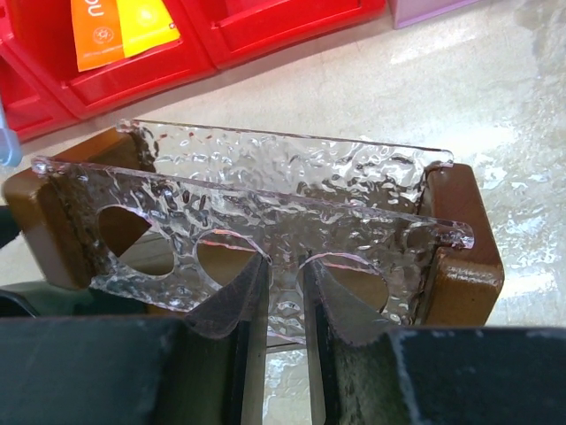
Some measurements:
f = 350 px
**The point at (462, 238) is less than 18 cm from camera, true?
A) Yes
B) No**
A

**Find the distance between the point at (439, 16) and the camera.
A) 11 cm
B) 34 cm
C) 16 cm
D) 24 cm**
D

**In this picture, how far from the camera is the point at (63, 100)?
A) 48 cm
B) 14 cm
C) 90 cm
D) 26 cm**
D

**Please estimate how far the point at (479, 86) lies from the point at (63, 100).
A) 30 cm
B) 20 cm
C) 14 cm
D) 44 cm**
A

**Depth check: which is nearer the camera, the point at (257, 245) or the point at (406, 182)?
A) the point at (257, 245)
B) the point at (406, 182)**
A

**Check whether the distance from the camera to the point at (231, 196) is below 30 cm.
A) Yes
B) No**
A

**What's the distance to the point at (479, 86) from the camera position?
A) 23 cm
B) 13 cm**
A

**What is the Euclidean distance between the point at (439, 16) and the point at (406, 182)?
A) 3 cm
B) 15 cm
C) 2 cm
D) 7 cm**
B

